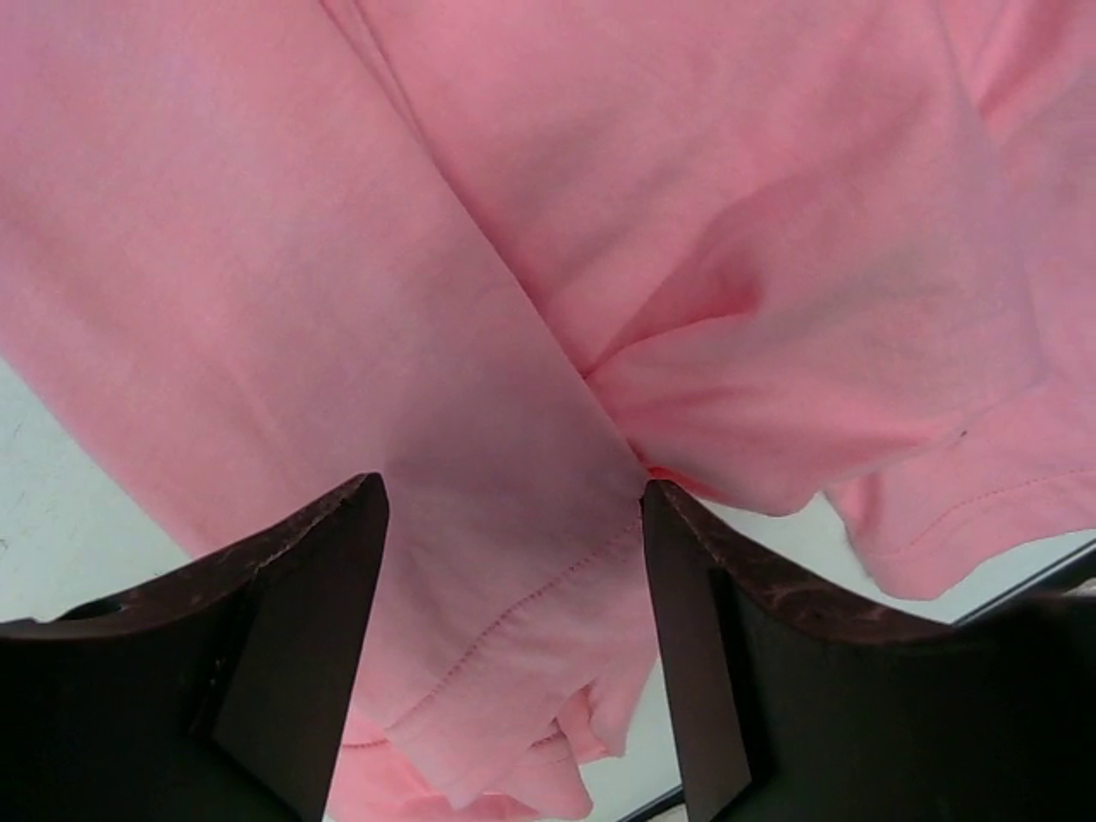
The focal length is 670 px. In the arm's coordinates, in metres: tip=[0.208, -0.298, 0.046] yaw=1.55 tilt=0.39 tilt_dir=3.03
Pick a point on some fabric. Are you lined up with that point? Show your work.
Fabric: at (519, 257)
Going straight down, the gripper lands at: (511, 464)
Gap right in the image: about 0.003 m
Gap up in the image: about 0.047 m
Image right, in the arm's axes = (cos(yaw), sin(yaw)) = (cos(1.55), sin(1.55)) = (0.021, 1.000)
Image up, in the arm's axes = (-sin(yaw), cos(yaw)) = (-1.000, 0.021)
Move = gap right * image right + gap up * image up = 0.003 * (0.021, 1.000) + 0.047 * (-1.000, 0.021) = (-0.047, 0.004) m
Target = tip + move = (0.208, -0.298) + (-0.047, 0.004) = (0.161, -0.294) m
Length of the move = sqrt((-0.047)^2 + 0.004^2) = 0.047 m
Lined up (within 0.02 m)? 0.047 >= 0.02, so no
